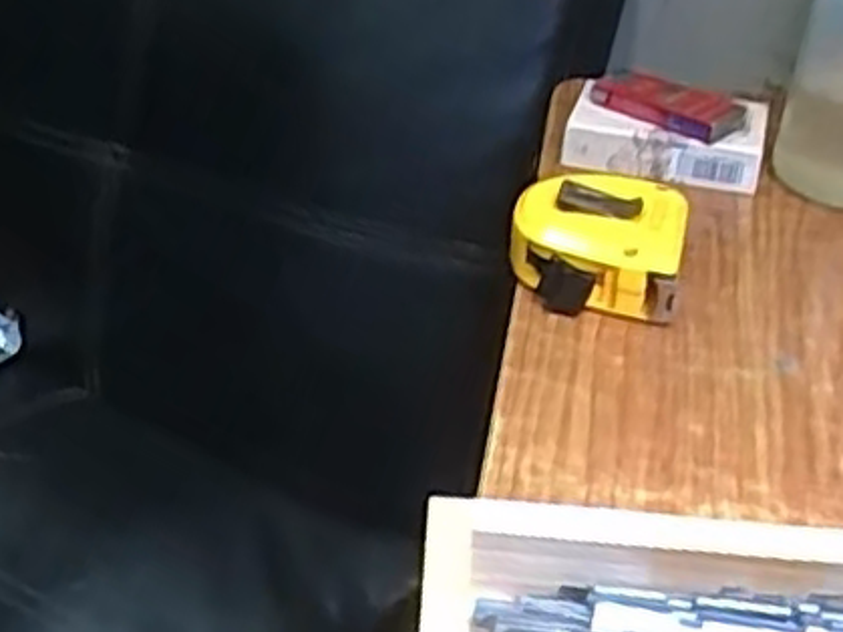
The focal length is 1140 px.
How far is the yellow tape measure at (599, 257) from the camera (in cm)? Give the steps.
Edge pixels: (509, 246), (685, 246)
Physical size ≈ 7.1 cm
Apparent size = 685 - 509 = 176 px
Depth = focal length · physical size / apparent size = 1140 · 7.1 / 176 = 46.0 cm
